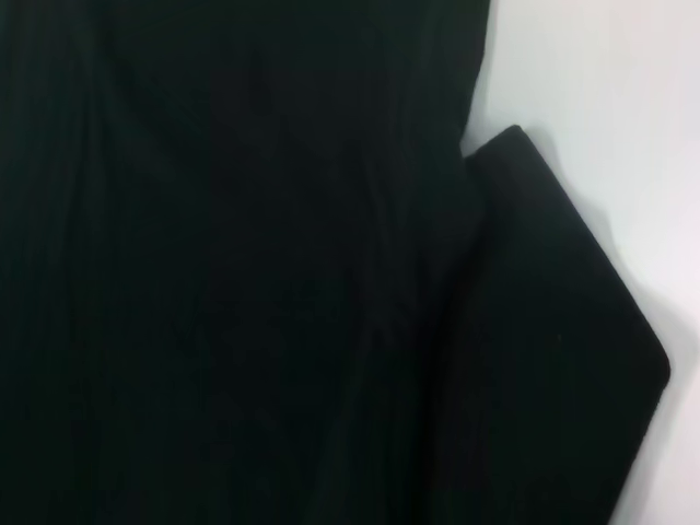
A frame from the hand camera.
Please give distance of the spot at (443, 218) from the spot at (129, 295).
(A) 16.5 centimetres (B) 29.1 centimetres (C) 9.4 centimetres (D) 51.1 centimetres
(A)
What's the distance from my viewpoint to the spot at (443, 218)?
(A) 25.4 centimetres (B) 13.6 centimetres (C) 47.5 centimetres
(A)
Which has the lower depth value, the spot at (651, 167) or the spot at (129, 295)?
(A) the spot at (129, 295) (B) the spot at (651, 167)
(B)
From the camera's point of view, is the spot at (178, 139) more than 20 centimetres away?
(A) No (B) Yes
(B)
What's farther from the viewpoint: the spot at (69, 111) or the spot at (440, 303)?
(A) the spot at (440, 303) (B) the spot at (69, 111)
(B)
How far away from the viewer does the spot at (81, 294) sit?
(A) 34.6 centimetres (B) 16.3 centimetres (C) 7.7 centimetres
(A)
